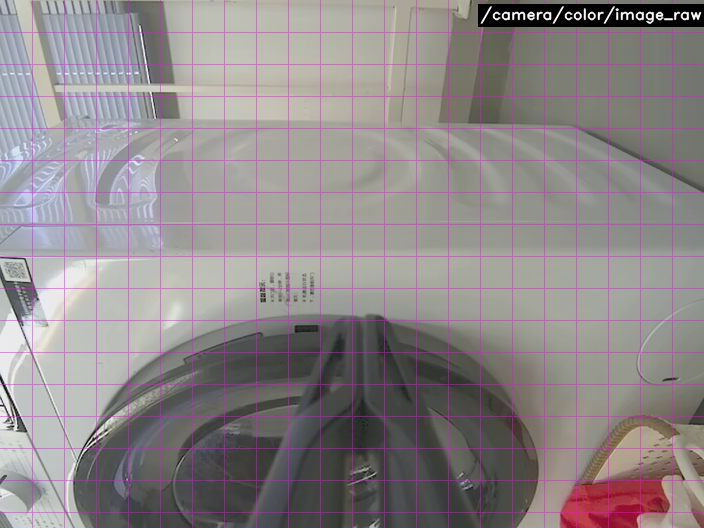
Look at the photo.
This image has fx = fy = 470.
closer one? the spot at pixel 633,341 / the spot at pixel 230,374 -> The spot at pixel 230,374
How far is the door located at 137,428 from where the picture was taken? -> 39.5 cm
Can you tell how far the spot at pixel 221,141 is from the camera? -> 60.4 cm
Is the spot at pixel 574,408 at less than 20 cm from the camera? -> No
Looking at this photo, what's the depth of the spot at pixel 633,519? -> 48.5 cm
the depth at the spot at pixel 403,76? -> 98.2 cm
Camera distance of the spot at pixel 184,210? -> 42.5 cm
